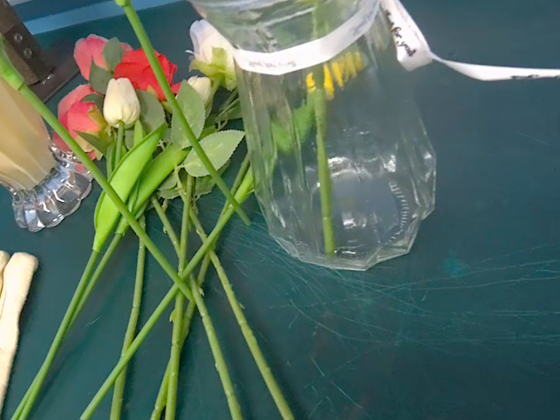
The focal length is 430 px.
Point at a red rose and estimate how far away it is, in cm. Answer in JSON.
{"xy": [131, 69], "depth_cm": 43.0}
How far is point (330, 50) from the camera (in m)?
0.179
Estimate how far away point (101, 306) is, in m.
0.340
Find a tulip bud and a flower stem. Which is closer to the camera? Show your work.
Tulip bud: pixel (123, 109), depth ≈ 40.1 cm
Flower stem: pixel (238, 308), depth ≈ 28.9 cm
Comparison: 28.9 < 40.1
Closer: flower stem
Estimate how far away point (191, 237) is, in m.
0.349
